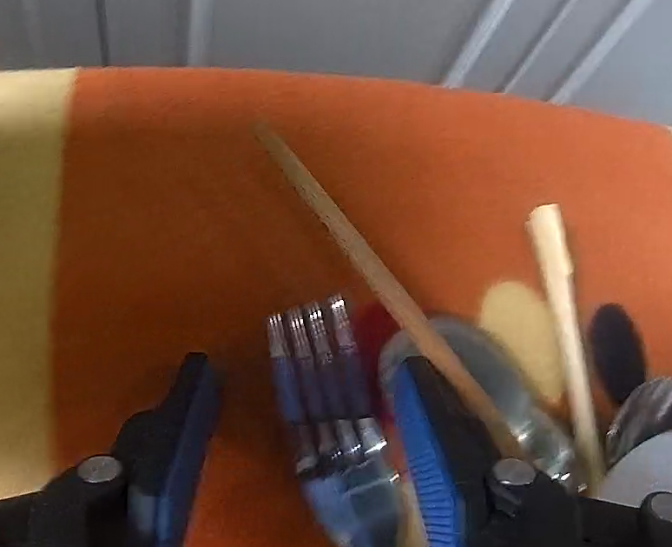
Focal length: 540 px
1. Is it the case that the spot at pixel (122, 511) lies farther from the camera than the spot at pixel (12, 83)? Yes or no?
No.
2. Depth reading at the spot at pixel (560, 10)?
474mm.
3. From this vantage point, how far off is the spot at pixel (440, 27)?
490mm.
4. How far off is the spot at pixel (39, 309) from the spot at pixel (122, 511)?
69mm.
